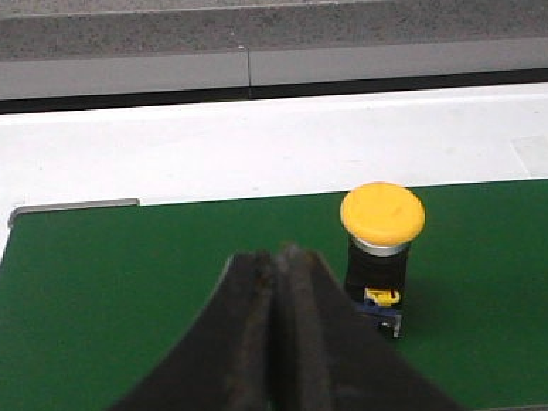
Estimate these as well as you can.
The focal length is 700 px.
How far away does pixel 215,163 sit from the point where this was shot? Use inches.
It's about 22.0 inches away.
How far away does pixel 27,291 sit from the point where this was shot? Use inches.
It's about 15.3 inches away.
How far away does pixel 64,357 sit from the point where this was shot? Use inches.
It's about 14.1 inches away.
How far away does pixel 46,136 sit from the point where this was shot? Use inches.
It's about 23.1 inches away.
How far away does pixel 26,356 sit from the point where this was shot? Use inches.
It's about 14.2 inches away.
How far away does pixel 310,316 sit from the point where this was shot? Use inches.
It's about 3.5 inches away.
